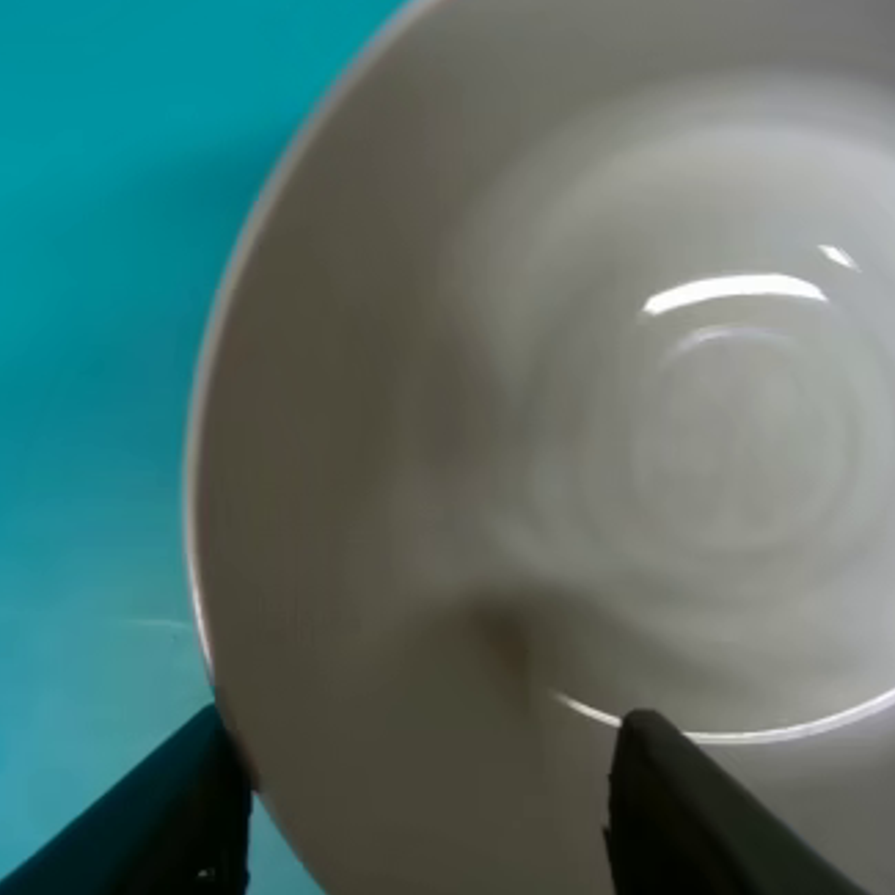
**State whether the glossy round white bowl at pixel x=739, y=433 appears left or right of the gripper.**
To grasp the glossy round white bowl at pixel x=739, y=433, the jaws have to slide right.

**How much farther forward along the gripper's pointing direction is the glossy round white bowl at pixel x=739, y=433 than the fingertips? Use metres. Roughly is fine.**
Along the gripper's pointing direction, the glossy round white bowl at pixel x=739, y=433 lies ahead of the fingertips by 0.04 metres.

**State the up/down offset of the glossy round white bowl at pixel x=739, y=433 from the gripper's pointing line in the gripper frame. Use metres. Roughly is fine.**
In the end effector frame, the vertical misalignment between the approach axis and the glossy round white bowl at pixel x=739, y=433 is 0.02 metres up.

